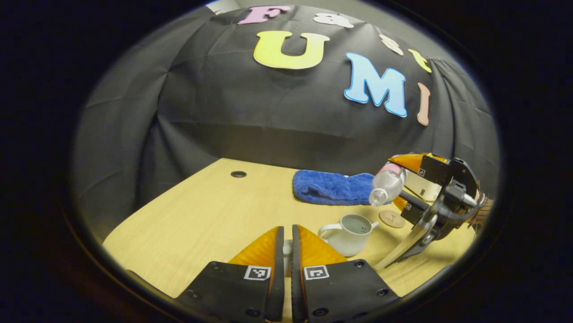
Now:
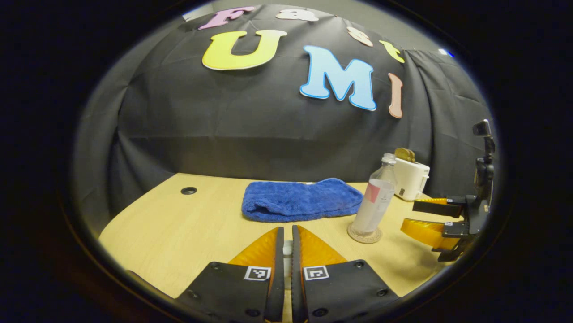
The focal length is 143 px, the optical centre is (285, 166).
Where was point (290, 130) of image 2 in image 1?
[334, 128]
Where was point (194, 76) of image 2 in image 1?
[245, 69]
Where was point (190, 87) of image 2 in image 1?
[243, 80]
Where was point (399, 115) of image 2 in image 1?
[426, 122]
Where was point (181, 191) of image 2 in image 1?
[231, 174]
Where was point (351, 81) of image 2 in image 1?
[387, 89]
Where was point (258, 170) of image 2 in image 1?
[302, 161]
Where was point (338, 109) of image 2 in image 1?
[375, 113]
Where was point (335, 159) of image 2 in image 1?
[369, 157]
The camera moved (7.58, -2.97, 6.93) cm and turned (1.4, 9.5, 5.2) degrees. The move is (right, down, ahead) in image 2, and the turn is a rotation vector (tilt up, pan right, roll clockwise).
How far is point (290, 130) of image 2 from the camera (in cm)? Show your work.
In image 1: (334, 128)
Lens distortion: too large to triangulate
Estimated depth ≈ 52.7 cm
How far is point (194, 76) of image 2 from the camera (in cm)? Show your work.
In image 1: (245, 69)
Lens distortion: too large to triangulate
Estimated depth ≈ 36.1 cm
